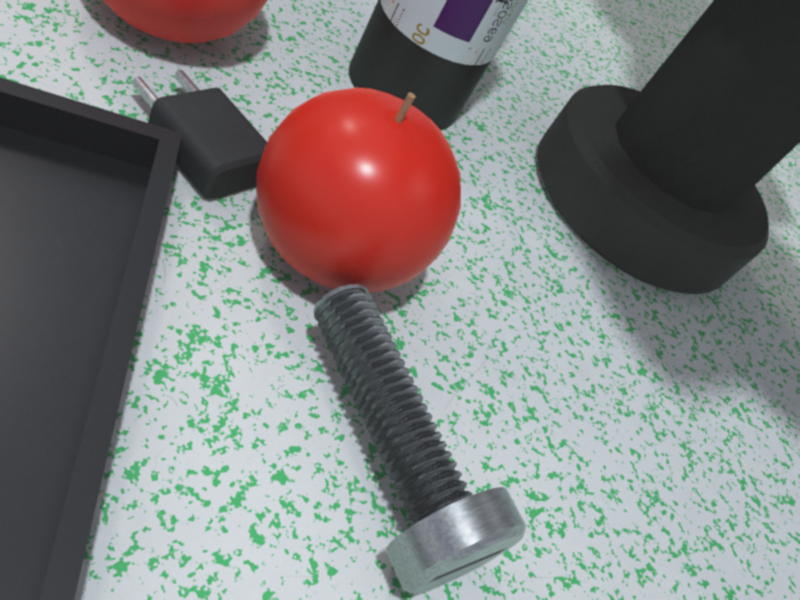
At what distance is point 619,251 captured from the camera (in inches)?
13.75

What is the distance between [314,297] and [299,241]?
34mm

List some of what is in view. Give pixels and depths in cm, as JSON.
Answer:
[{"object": "bolt", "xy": [413, 453], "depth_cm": 21.1}]

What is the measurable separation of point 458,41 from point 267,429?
191 millimetres

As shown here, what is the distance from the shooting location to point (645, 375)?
1.044ft

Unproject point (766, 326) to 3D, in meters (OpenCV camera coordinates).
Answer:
(0.189, 0.014, 0.385)

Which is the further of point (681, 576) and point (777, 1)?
point (777, 1)

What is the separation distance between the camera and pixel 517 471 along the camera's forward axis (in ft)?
0.842

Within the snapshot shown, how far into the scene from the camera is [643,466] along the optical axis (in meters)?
0.284

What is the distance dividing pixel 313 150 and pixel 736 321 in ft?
0.824

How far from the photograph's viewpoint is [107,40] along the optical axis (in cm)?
30.4

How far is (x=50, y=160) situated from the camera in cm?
25.0

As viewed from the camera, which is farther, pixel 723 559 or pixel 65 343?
pixel 723 559

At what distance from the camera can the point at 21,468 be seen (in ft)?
0.610

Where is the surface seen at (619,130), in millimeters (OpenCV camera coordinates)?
(108, -83, 366)

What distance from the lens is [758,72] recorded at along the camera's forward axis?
30.6cm

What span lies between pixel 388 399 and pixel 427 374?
4.8cm

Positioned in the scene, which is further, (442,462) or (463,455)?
(463,455)
